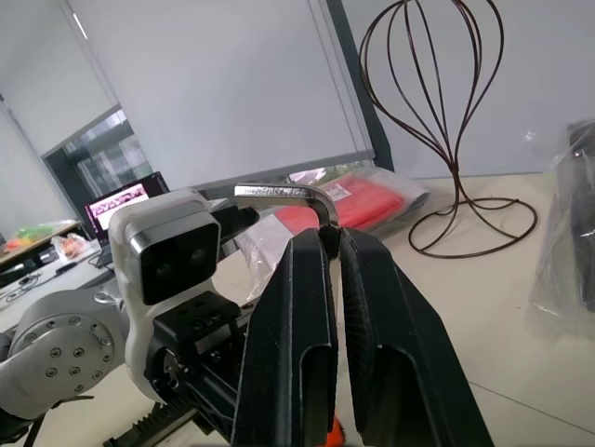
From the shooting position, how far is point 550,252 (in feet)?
1.142

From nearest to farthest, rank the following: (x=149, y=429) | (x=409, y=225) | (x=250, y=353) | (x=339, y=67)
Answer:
(x=250, y=353) < (x=149, y=429) < (x=409, y=225) < (x=339, y=67)

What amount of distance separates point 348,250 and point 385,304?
2.1 cm

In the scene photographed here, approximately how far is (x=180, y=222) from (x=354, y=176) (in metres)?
0.493

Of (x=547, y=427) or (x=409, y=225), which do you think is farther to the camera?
(x=409, y=225)

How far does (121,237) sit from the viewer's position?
162 mm

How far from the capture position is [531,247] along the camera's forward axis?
382mm

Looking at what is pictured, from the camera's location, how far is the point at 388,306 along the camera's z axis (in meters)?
0.067

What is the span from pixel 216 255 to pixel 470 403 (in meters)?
0.146

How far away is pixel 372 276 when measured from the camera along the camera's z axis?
0.073 meters

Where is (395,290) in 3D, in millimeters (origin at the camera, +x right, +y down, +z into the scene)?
(19, 13, 70)

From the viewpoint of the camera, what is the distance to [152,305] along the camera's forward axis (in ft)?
0.593

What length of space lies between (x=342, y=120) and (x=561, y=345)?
863 mm

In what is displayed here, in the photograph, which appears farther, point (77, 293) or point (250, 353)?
point (77, 293)

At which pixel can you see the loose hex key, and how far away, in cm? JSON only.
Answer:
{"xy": [279, 194], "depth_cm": 12.8}

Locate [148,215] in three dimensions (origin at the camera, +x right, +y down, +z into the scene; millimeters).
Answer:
(-65, -3, 162)

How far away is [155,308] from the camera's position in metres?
0.181

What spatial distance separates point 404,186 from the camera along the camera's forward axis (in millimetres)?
564
